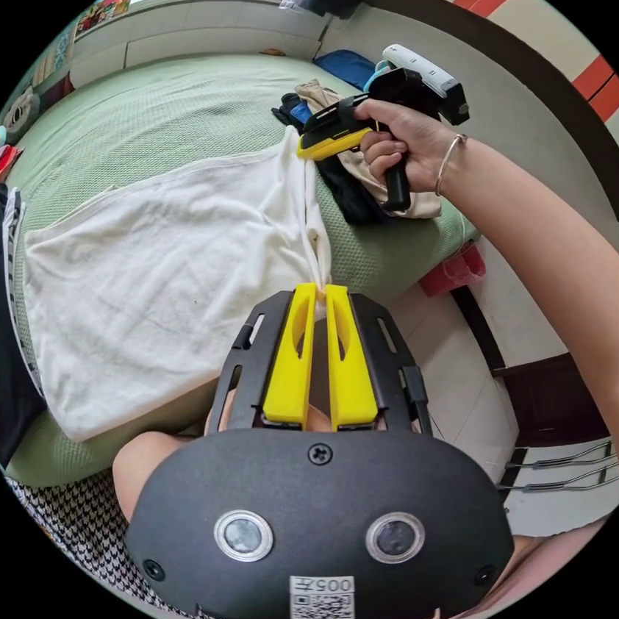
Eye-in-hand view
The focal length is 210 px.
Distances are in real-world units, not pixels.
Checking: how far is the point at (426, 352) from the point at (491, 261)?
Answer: 72.2 centimetres
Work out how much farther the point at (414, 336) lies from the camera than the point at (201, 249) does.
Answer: 84.2 centimetres
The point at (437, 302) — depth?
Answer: 125.3 centimetres
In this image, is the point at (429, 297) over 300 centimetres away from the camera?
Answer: no
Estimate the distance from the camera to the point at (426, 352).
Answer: 110.9 centimetres
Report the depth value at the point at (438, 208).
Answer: 43.3 centimetres
